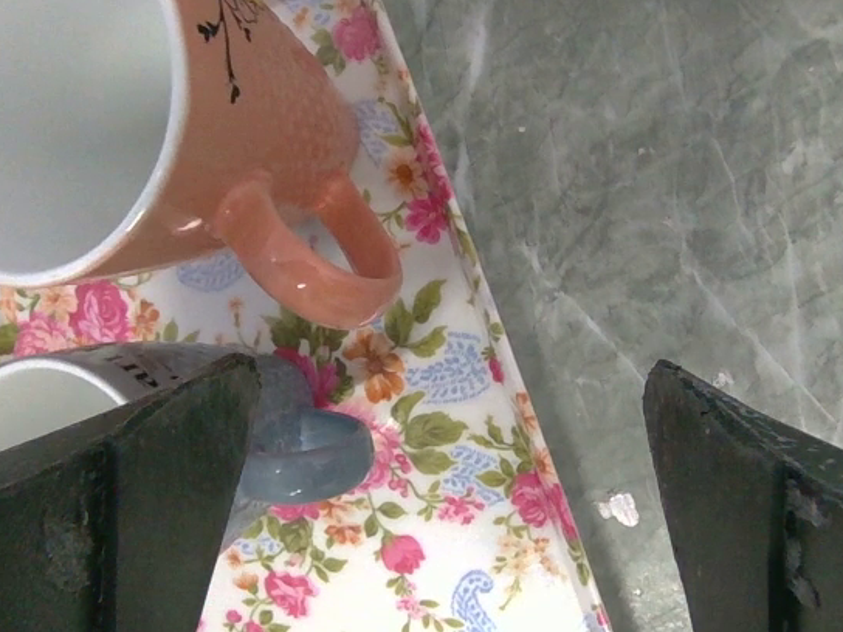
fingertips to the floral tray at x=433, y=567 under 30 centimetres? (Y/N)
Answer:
Y.
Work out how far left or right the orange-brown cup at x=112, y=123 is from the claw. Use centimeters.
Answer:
Taken left-right from the claw, the orange-brown cup at x=112, y=123 is located 9.2 centimetres to the left.
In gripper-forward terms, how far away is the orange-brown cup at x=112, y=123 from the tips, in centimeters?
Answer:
The forward distance from the fingertips along the approach axis to the orange-brown cup at x=112, y=123 is 6.6 centimetres.
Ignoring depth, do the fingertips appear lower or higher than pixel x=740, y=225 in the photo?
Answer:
The fingertips are lower in the photo.
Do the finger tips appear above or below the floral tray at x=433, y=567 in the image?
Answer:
The finger tips appear above the floral tray at x=433, y=567 in the image.
